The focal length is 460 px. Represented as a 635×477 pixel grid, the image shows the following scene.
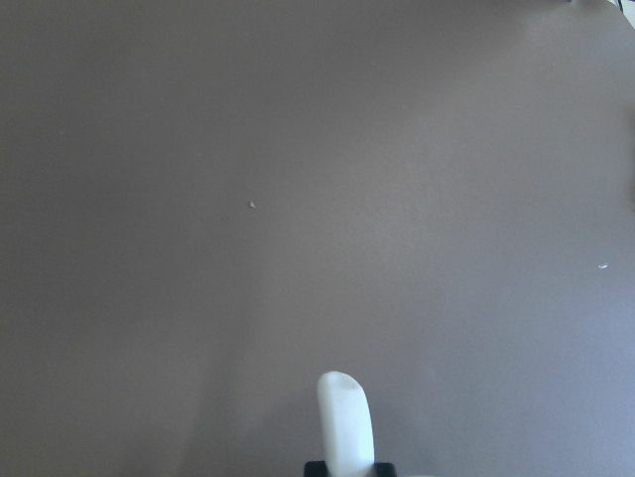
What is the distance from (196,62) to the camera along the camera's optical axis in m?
0.277

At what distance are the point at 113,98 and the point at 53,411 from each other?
0.162 metres

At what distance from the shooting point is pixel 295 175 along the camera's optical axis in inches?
11.09

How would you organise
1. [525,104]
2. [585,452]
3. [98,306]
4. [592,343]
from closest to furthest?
1. [98,306]
2. [585,452]
3. [592,343]
4. [525,104]

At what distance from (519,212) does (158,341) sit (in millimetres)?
260

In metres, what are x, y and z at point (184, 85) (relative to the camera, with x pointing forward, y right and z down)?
(0.271, -0.079, -0.091)

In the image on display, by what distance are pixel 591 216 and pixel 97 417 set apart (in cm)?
36.6

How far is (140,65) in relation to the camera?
26.4 centimetres

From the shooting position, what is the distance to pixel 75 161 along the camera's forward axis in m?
0.239

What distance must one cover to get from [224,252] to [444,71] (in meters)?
0.220

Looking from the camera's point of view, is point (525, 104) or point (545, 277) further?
point (525, 104)

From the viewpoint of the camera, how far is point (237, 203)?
264 millimetres

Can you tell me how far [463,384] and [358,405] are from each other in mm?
148

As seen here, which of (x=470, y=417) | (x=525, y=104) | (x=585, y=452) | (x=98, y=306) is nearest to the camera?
(x=98, y=306)

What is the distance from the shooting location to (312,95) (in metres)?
0.301

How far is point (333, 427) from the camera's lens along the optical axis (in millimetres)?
156

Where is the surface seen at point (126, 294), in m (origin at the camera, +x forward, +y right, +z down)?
(0.231, -0.096, 0.027)

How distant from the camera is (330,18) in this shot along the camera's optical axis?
0.322 m

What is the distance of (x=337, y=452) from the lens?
0.153 metres

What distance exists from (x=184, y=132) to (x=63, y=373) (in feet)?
0.457

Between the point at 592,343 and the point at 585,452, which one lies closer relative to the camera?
the point at 585,452

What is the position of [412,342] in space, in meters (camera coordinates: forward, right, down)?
(0.279, 0.057, 0.061)

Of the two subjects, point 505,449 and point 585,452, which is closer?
point 505,449
